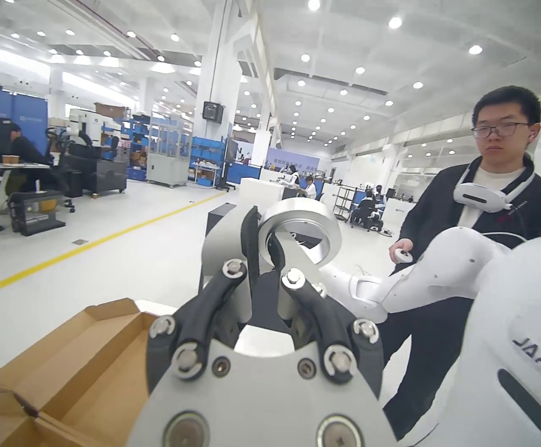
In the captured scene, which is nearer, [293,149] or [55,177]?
[55,177]

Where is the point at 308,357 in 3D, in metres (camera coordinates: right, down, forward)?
(0.014, 0.041, 0.063)

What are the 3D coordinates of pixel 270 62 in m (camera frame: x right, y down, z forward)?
(0.195, -5.140, 6.125)

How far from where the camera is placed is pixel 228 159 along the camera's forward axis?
6.659 m

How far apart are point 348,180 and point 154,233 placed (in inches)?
262.23

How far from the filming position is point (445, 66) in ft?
14.347

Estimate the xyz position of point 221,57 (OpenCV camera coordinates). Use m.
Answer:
(-1.083, -4.313, 4.969)

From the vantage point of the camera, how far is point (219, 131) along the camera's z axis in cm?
590.5

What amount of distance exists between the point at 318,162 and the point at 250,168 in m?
2.441

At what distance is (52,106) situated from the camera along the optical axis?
4.872m

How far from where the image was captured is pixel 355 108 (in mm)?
7066

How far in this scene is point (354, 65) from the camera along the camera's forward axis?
531.7 centimetres

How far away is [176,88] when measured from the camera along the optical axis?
21.074 ft

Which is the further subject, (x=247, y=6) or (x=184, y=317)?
(x=247, y=6)

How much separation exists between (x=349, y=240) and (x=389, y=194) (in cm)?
389.3

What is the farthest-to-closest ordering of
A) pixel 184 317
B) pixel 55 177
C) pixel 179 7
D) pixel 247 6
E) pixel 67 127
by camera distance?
pixel 179 7, pixel 247 6, pixel 67 127, pixel 55 177, pixel 184 317

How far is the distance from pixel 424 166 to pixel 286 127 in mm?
5138

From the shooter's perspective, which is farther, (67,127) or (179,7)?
(179,7)

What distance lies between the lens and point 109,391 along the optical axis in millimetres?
434

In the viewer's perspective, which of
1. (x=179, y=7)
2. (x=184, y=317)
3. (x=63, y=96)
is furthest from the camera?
(x=63, y=96)

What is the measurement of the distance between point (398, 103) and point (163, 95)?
7635 millimetres

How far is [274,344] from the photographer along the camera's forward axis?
0.671 metres

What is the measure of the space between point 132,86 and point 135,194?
4352 millimetres
